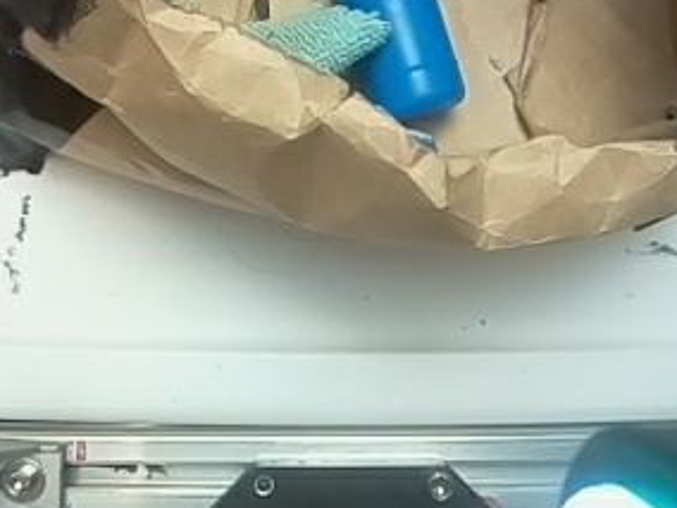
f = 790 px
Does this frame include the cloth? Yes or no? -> yes
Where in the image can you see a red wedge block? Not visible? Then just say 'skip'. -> skip
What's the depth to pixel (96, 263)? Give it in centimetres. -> 27.5 centimeters
